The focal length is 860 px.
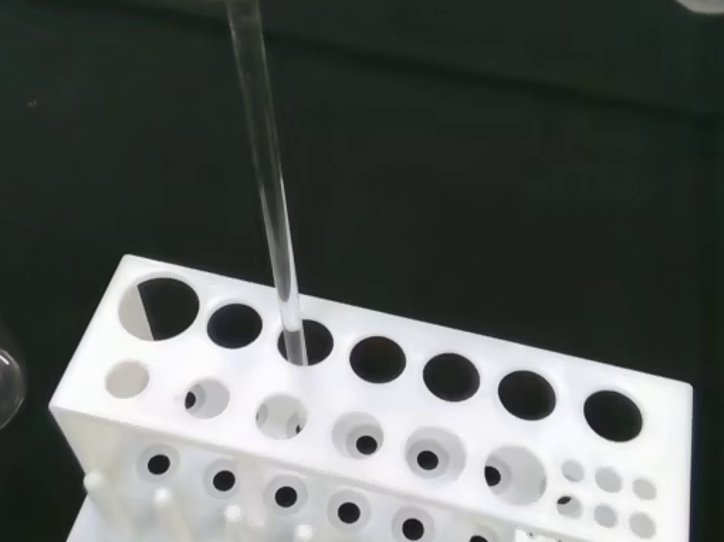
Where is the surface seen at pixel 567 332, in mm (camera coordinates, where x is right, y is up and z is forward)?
(105, -32, 449)

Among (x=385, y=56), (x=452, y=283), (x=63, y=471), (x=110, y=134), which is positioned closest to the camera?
(x=63, y=471)

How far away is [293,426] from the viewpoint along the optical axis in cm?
35.5

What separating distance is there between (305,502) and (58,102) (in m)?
0.290

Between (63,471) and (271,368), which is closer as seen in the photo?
(271,368)

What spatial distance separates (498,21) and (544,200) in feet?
0.497

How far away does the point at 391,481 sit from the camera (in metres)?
0.311

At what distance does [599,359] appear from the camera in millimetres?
441

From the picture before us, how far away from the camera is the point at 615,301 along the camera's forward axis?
460mm

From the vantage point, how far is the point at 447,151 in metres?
0.513

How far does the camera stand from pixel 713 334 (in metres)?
0.452

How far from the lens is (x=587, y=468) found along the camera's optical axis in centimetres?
31.7

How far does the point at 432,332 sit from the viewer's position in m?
0.344

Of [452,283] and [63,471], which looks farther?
[452,283]

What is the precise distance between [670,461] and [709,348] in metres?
0.145

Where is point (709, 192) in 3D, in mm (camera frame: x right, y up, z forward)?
(199, 45, 504)

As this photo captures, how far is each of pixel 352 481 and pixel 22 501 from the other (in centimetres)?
16.8

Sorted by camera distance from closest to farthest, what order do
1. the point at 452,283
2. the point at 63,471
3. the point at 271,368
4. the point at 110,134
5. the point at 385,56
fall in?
the point at 271,368 → the point at 63,471 → the point at 452,283 → the point at 110,134 → the point at 385,56

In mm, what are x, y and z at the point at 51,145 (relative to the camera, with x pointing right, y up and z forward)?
(-180, 73, 501)

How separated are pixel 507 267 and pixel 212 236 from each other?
0.529 feet

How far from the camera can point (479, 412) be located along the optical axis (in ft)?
1.068

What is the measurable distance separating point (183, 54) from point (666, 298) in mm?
324
